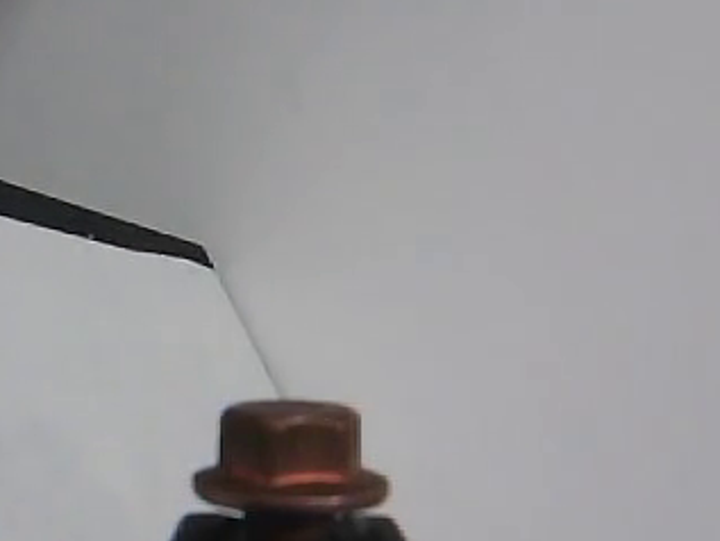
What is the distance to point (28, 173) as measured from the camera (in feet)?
3.303

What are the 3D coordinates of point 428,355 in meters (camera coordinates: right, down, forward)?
(0.049, 0.062, 0.814)

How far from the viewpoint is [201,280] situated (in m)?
0.870

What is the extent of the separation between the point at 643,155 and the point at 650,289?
3.48 inches

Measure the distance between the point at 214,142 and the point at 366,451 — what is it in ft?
0.927

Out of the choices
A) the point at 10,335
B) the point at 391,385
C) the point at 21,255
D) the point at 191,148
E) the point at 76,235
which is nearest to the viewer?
the point at 10,335

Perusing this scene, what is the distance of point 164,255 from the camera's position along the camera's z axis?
2.767 feet

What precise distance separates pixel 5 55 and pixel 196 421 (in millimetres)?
485

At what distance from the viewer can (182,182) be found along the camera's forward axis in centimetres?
92.5

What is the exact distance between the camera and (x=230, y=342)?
0.845m

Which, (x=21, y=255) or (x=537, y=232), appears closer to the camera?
(x=21, y=255)

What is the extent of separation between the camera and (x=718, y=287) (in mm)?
730

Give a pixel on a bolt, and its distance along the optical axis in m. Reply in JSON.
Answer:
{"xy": [291, 458], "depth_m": 0.105}

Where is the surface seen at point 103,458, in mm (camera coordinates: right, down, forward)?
(-142, 104, 612)

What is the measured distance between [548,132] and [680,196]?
0.325 feet

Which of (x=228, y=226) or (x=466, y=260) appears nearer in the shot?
(x=466, y=260)

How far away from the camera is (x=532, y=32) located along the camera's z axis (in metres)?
0.799

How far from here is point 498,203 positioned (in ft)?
2.623
